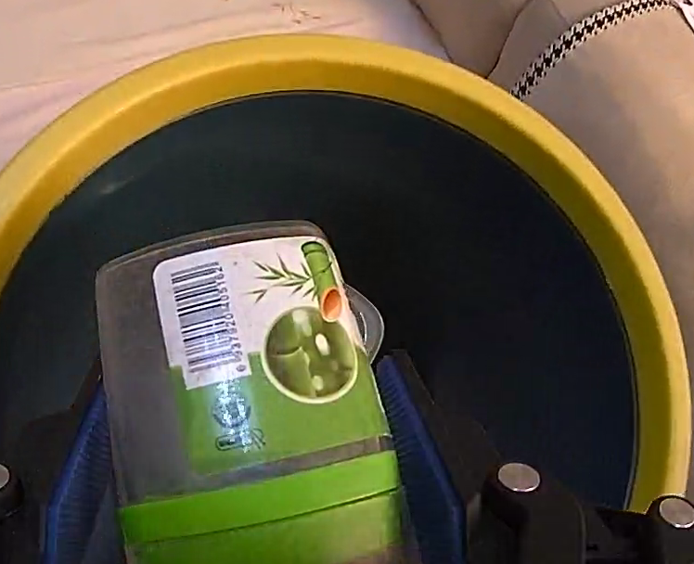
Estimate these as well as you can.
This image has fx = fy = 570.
Q: The point at x=250, y=509: less than 14 centimetres from camera?
A: Yes
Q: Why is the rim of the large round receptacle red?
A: The rim of the large round receptacle is not red; it is yellow.
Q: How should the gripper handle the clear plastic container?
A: It should hold the container by its sides with gentle, even pressure so that the thin-looking plastic is not crushed.
Q: Distance of the point at x=692, y=175 from the lens, in cm? Digits only.
A: 53.9
Q: Would the point at x=391, y=200 be farther from the viewpoint than the yellow-rimmed bin at x=297, y=81?
A: Yes
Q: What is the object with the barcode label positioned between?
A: It is positioned between the two blue-padded jaws of the gripper.
